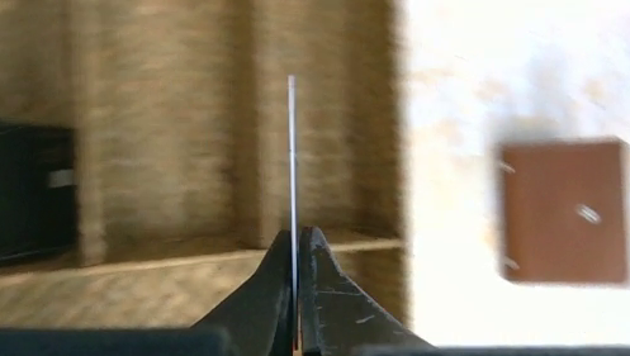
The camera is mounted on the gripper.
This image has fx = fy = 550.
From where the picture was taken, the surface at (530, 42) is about 43.2 centimeters away.
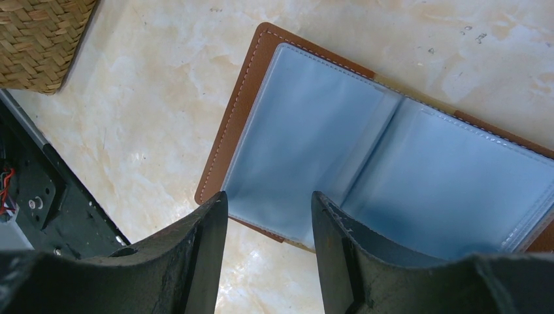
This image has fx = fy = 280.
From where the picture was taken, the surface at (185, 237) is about 8.5 centimeters away.
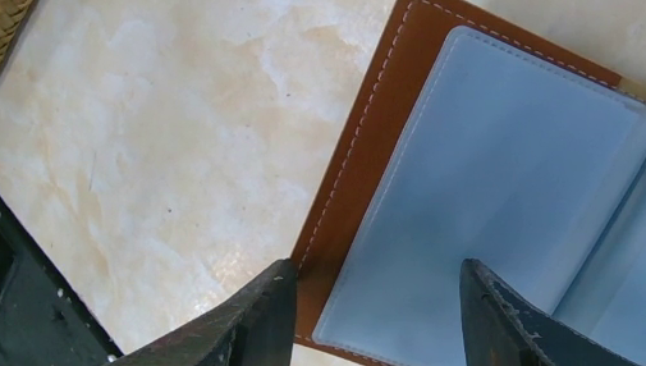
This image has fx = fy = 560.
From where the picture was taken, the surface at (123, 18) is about 24.4 centimeters away.
